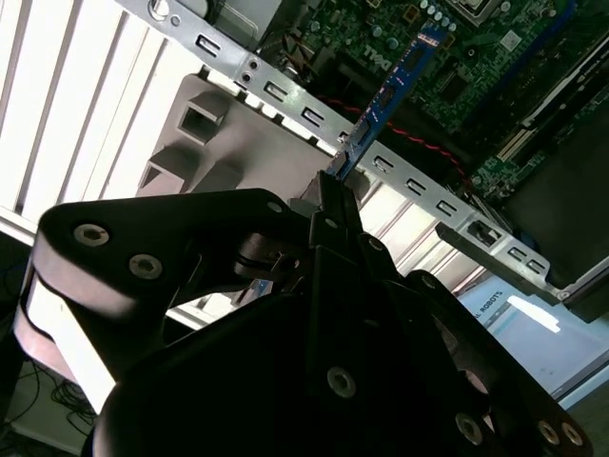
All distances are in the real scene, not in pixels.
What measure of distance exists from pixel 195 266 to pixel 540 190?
33.8 centimetres

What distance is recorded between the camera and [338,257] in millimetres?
99

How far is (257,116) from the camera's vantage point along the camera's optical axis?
35.4 centimetres

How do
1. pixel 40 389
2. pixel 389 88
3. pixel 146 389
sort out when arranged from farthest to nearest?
pixel 40 389 > pixel 389 88 > pixel 146 389

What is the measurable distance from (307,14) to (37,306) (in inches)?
11.93

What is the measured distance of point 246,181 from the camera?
386mm

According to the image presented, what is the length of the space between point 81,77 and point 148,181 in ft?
0.38

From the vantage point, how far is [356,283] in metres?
0.09

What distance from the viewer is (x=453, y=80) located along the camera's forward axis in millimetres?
318

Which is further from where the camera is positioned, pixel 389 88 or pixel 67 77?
pixel 67 77

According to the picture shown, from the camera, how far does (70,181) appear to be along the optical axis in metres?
0.41

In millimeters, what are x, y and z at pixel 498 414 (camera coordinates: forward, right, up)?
(93, 48, -47)

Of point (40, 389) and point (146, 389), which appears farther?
point (40, 389)

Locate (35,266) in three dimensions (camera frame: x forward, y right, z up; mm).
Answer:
(72, -52, -8)

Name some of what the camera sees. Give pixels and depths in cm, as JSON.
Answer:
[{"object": "ram", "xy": [385, 95], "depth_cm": 15.3}]

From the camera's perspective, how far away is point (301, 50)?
0.28 metres

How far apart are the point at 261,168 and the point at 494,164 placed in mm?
222

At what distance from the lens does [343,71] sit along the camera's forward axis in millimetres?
189
